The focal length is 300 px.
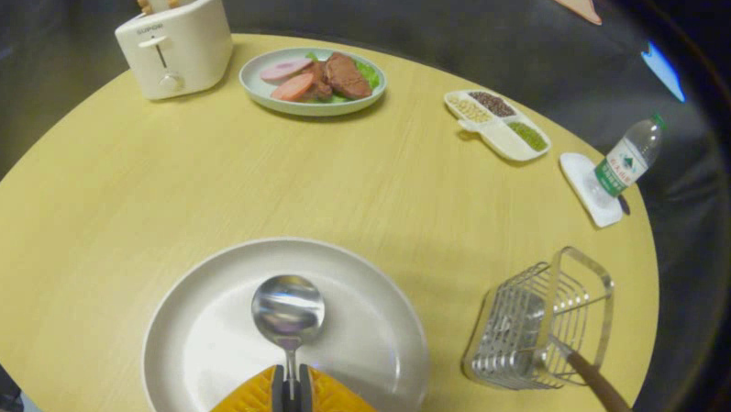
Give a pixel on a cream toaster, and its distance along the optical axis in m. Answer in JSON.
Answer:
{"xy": [173, 44], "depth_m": 0.279}

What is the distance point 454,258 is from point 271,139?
0.831 feet

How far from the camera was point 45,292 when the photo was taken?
6.55 inches

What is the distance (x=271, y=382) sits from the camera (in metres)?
0.106

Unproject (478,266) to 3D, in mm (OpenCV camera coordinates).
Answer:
(116, 64, 282)

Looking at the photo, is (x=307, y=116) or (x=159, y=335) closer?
(x=159, y=335)

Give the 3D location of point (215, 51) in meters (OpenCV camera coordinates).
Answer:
(-0.196, -0.274, 0.351)

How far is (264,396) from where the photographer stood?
0.093 m

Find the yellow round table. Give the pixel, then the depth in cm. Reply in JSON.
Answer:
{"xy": [115, 202], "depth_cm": 25.2}

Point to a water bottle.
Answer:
[624, 164]

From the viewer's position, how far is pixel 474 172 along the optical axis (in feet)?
1.172

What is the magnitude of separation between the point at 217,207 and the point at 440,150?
0.891 feet

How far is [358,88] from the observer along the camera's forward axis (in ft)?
1.250

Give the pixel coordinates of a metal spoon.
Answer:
(287, 314)

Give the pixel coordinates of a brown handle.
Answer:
[597,385]

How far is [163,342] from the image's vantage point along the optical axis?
16.1 centimetres

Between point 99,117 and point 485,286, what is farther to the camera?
point 99,117

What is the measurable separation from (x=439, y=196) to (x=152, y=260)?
0.302 metres

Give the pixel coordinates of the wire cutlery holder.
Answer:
(531, 322)

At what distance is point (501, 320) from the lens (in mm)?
213

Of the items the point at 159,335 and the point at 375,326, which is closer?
the point at 159,335

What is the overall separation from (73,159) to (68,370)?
342mm

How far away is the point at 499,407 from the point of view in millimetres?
198
